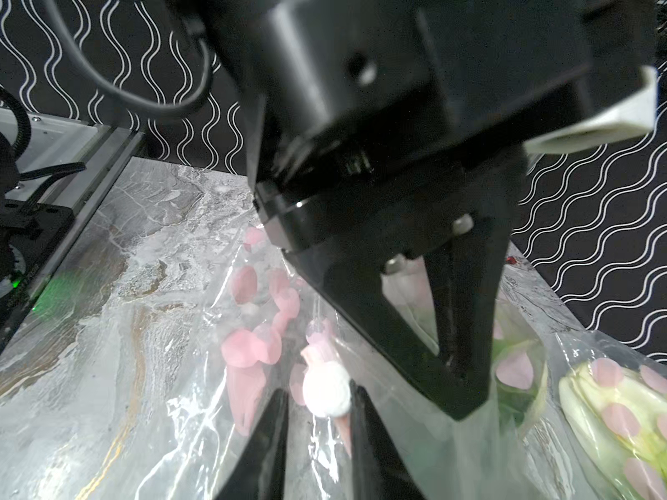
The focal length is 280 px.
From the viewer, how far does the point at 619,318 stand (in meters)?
0.46

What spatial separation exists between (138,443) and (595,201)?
2.284ft

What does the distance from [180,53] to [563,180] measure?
691 millimetres

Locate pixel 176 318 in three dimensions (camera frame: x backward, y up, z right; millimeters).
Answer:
(-265, -61, -152)

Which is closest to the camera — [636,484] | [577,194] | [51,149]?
[636,484]

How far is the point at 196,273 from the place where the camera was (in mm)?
305

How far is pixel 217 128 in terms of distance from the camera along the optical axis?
466 millimetres

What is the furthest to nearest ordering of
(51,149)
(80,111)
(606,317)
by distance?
(606,317)
(80,111)
(51,149)

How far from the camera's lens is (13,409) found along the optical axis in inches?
7.33

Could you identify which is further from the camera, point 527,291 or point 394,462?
point 527,291

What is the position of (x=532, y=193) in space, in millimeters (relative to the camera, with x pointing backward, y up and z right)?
(-604, 110, 416)

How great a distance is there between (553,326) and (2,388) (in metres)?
0.63

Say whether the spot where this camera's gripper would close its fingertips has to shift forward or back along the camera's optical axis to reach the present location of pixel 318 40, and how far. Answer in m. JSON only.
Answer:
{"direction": "back", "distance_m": 0.053}

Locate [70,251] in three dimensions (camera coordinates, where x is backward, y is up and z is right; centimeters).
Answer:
(-27.7, -0.1, -27.2)

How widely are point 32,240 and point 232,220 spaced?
0.20 meters

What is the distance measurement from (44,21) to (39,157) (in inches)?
6.47

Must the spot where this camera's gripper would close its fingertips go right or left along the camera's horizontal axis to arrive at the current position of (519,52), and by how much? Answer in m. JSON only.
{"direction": "right", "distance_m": 0.036}

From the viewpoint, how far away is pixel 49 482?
0.559ft

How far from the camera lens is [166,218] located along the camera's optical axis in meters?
0.35

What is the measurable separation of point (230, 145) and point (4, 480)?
448mm

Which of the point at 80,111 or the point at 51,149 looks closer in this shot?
the point at 51,149

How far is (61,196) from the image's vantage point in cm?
31.3

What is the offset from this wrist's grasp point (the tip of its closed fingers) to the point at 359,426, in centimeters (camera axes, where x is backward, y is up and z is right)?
(1.9, 0.5, 1.0)

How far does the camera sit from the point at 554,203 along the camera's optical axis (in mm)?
562

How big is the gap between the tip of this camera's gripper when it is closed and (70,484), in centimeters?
20.2

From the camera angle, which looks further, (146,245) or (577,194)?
(577,194)

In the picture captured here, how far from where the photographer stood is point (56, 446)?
0.596 ft
